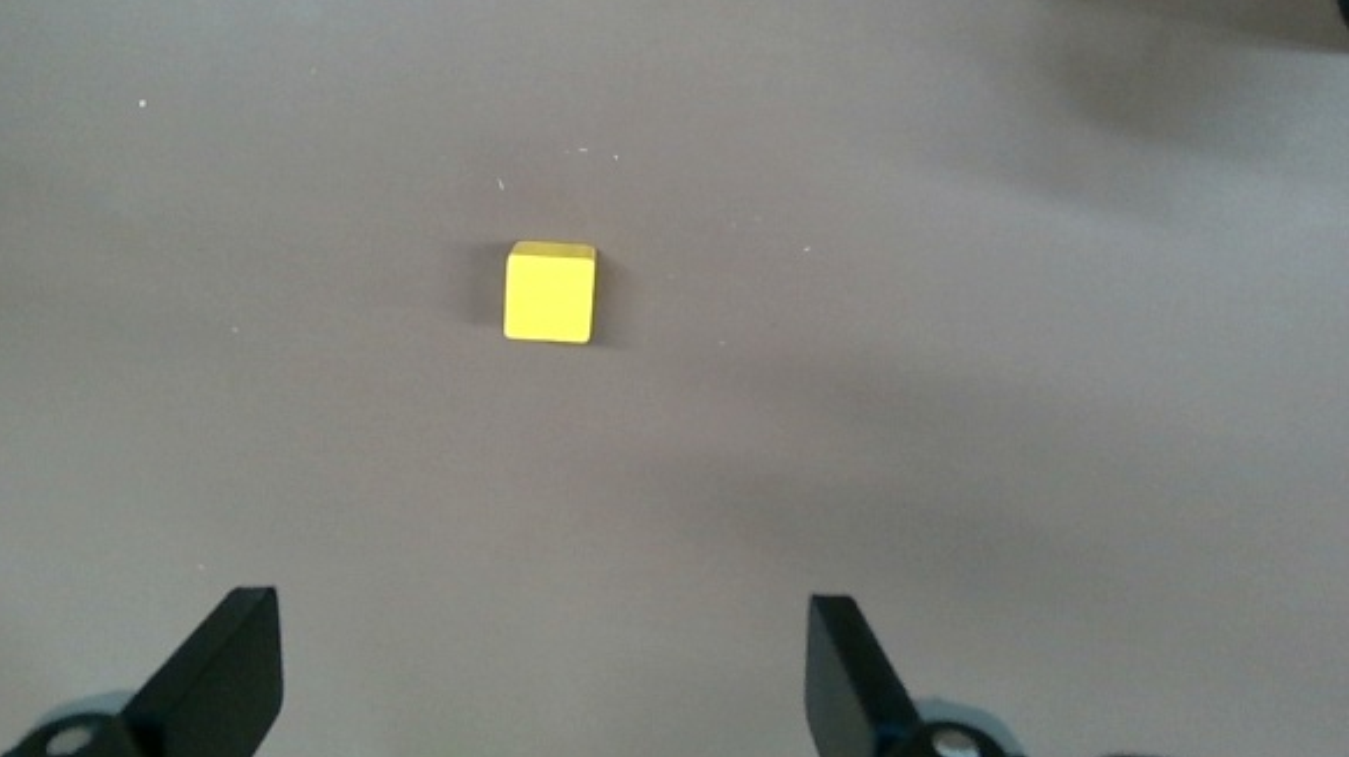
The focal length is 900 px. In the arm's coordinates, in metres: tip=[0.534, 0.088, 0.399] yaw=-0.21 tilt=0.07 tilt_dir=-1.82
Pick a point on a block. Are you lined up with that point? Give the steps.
Block: pixel (551, 275)
Where the gripper would land: (588, 276)
Offset right in the image: about -0.021 m
Offset up in the image: about 0.001 m
Image right, in the arm's axes = (cos(yaw), sin(yaw)) = (cos(-0.21), sin(-0.21)) = (0.978, -0.208)
Image up, in the arm's axes = (-sin(yaw), cos(yaw)) = (0.208, 0.978)
Move = offset right * image right + offset up * image up = -0.021 * (0.978, -0.208) + 0.001 * (0.208, 0.978) = (-0.020, 0.005) m
Target = tip + move = (0.534, 0.088) + (-0.020, 0.005) = (0.514, 0.093) m
Distance to move = sqrt((-0.020)^2 + 0.005^2) = 0.021 m
Lined up (within 0.02 m)? 0.021 >= 0.02, so no
